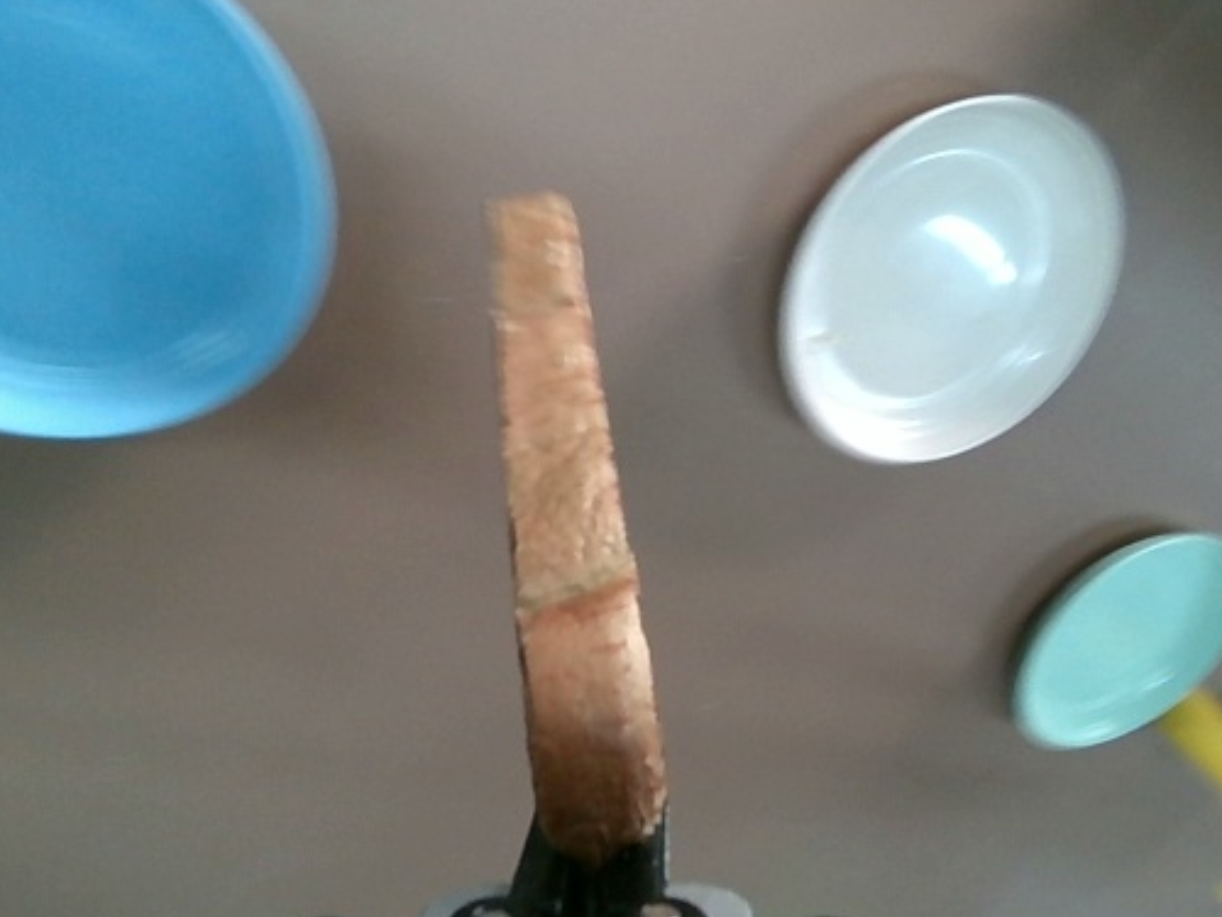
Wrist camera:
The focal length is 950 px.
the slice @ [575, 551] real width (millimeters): 16
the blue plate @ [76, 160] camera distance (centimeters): 35.6
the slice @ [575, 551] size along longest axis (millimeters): 111
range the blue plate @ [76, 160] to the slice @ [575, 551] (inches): 13.2
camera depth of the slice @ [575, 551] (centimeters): 13.1
